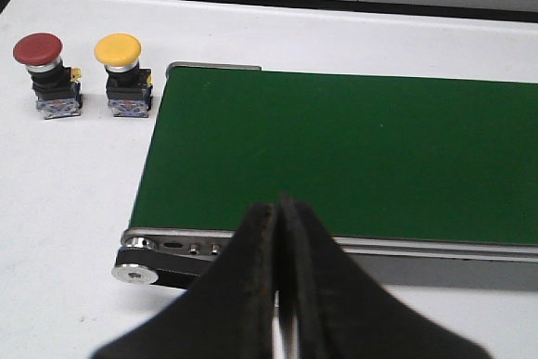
Operator: Not the length, the width: how wide is the yellow button seen at column 117, row 50?
[A] 4cm
[B] 2cm
Robot: [A]
Operator: Straight-line distance, the red-capped button seen at column 40, row 48 to the yellow button seen at column 117, row 50?
[A] 6cm
[B] 2cm
[C] 4cm
Robot: [A]
